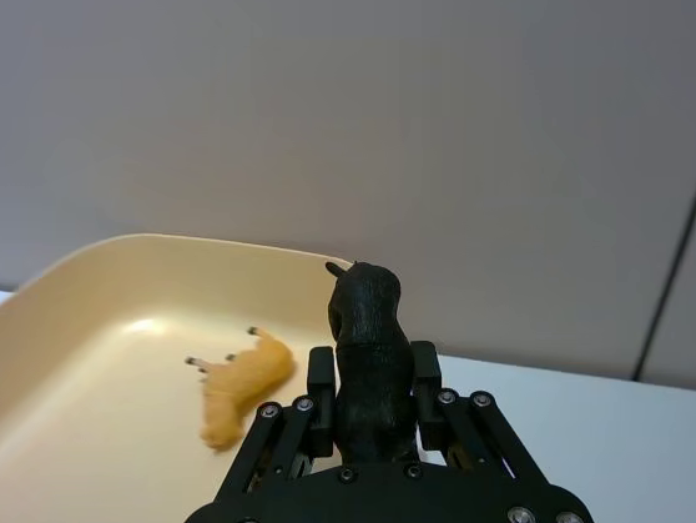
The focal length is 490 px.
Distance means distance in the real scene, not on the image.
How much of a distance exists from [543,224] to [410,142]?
3.76 inches

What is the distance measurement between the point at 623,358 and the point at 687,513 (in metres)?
0.103

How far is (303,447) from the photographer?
140 mm

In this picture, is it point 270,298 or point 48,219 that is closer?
point 270,298

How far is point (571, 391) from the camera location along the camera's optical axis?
0.326 meters

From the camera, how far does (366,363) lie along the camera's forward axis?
15.8cm

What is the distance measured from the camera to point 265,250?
1.168ft

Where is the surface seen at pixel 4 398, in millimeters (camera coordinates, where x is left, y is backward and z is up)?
(231, -335, -92)

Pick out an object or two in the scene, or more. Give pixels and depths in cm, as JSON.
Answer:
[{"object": "toy animal", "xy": [368, 333], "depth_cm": 16.2}]

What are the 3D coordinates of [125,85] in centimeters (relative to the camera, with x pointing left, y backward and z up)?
(14.5, -32.1, 11.5)

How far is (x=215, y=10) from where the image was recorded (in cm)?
27.7

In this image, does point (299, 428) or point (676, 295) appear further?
point (676, 295)

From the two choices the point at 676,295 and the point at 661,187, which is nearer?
the point at 661,187

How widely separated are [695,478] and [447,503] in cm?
25.5

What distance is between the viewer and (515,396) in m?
0.326

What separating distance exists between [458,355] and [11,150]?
378 millimetres

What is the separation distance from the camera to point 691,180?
0.845 ft

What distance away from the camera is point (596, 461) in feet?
0.940
